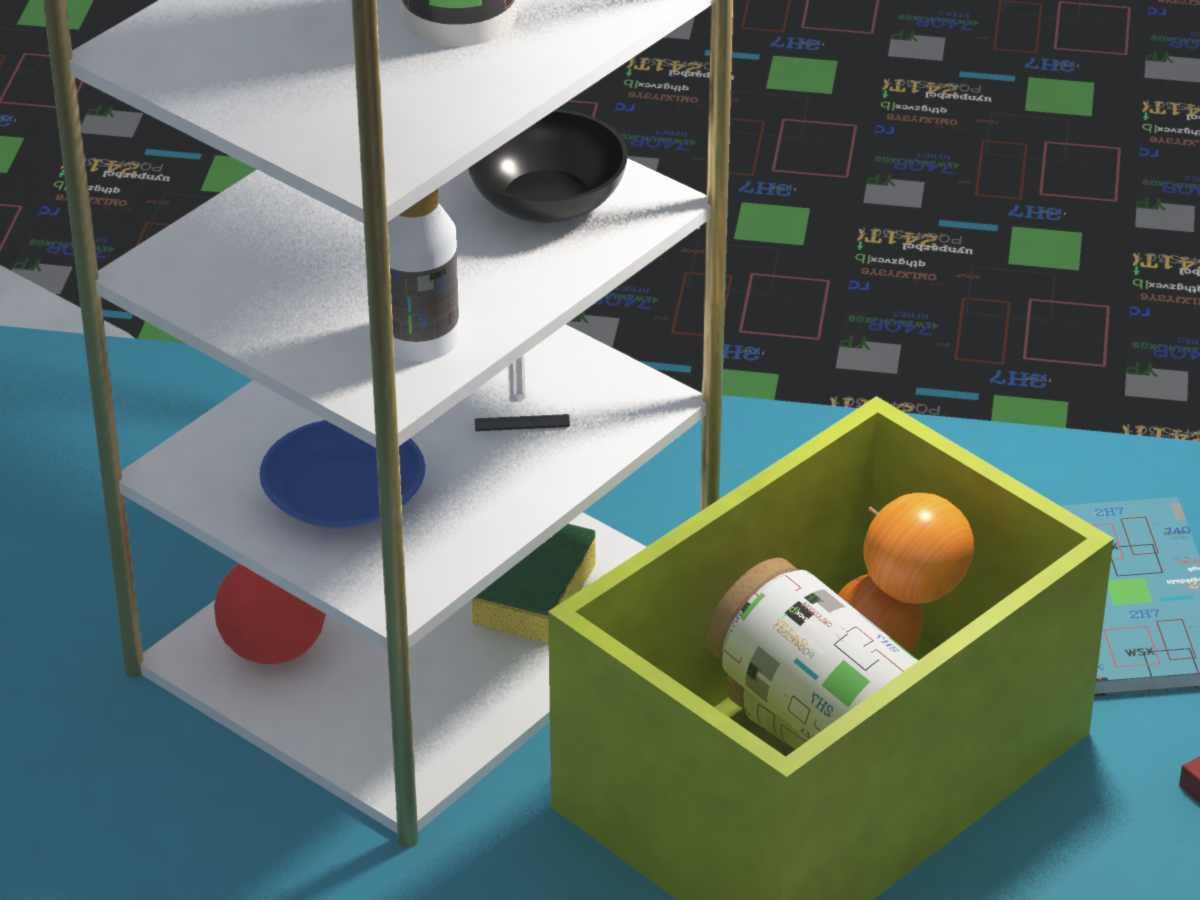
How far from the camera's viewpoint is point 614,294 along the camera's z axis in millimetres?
3693

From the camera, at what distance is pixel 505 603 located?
230.8 cm

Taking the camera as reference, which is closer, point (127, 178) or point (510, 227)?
point (510, 227)

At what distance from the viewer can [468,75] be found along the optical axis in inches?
78.19

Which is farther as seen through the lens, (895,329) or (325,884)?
(895,329)

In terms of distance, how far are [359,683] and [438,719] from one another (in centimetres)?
6.4

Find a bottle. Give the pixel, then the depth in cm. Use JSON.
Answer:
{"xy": [423, 281], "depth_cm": 200.2}

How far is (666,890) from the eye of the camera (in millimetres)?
2157

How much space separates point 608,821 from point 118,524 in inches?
14.61

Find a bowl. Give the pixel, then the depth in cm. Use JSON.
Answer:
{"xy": [553, 168], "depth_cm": 218.4}

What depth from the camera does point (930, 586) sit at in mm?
2162

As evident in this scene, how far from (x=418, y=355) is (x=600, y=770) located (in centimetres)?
30.0

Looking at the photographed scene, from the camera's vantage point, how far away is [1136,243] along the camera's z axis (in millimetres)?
3763

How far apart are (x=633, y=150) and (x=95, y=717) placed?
1.743 meters

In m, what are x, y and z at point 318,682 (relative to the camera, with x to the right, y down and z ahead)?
(-0.187, 0.155, 2.290)

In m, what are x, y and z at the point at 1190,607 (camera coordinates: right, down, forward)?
(0.402, 0.107, 2.339)

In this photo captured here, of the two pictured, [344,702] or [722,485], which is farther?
[722,485]

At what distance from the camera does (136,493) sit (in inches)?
86.44

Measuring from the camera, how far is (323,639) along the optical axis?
2.323m
